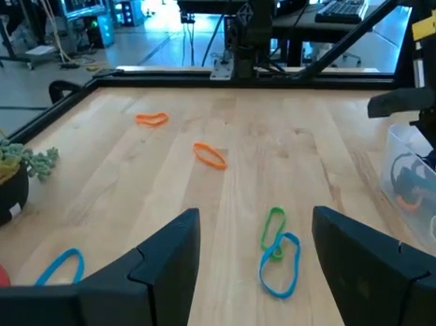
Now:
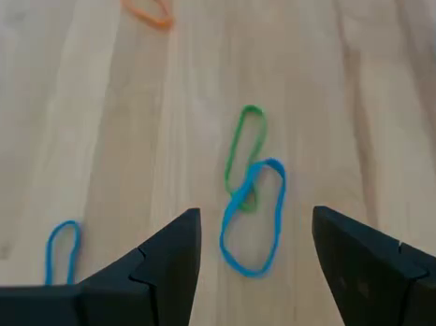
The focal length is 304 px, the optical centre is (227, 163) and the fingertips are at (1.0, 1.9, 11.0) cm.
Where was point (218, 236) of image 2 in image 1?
[258, 272]
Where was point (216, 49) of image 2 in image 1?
[253, 180]
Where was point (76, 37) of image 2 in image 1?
[166, 169]
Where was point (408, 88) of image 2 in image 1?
[369, 206]
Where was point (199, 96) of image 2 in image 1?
[243, 201]
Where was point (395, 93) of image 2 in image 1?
[362, 208]
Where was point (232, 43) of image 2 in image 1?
[263, 178]
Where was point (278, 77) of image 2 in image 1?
[291, 195]
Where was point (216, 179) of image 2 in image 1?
[255, 242]
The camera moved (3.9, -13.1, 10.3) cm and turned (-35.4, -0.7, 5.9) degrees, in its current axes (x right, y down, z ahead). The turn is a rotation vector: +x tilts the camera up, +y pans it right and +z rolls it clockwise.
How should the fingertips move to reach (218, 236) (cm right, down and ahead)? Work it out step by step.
In image 1: (258, 272)
Lens distortion: small
With the camera's turn undone = (258, 272) rotated by (35.4, 0.7, -5.9) degrees = (262, 74)
Shift in y = 74 - 236 = -162 px
Pixels from centre = 74 - 163 = -89 px
Depth = (focal length · move down - pixels from centre · move ahead) / shift = (304 · (-13.1) - (-89) · 10.3) / (-162) = (-3982.4 - (-916.7)) / (-162) = -3065.7 / (-162) = 18.9 cm
Right of the camera = (x - centre x) · depth / focal length = (218 - 227) · 18.9 / 304 = -0.6 cm
Down from the camera = (y - centre y) · depth / focal length = (236 - 163) · 18.9 / 304 = 4.5 cm
From the fingertips = (right, down, depth) - fingertips = (-0.6, 4.5, 18.9) - (1.0, 1.9, 11.0) = (-1.6, 2.6, 7.9) cm
Would closing now pinch that exact spot? no
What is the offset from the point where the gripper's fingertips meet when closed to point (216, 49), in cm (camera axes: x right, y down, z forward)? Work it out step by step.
In image 1: (253, 180)
Lens distortion: small
With the camera's turn undone = (253, 180) rotated by (35.4, 0.7, -5.9) degrees = (253, -32)
Shift in y = -32 - 49 = -81 px
Pixels from centre = -32 - 163 = -195 px
Depth = (focal length · move down - pixels from centre · move ahead) / shift = (304 · (-13.1) - (-195) · 10.3) / (-81) = (-3982.4 - (-2008.5)) / (-81) = -1973.9 / (-81) = 24.4 cm
Right of the camera = (x - centre x) · depth / focal length = (216 - 227) · 24.4 / 304 = -0.9 cm
Down from the camera = (y - centre y) · depth / focal length = (49 - 163) · 24.4 / 304 = -9.2 cm
From the fingertips = (right, down, depth) - fingertips = (-0.9, -9.2, 24.4) - (1.0, 1.9, 11.0) = (-1.9, -11.1, 13.4) cm
Would closing now pinch that exact spot? no
